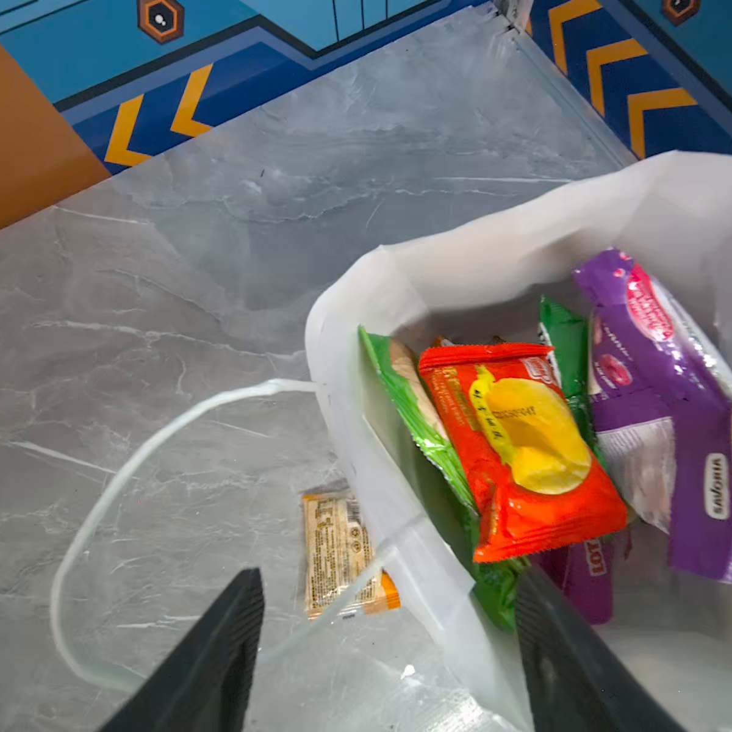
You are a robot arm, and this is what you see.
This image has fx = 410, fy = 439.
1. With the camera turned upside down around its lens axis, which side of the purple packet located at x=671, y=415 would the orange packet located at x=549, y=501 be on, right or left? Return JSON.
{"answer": "right"}
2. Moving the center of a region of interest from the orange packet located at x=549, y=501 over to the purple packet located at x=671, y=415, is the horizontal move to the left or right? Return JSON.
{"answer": "right"}
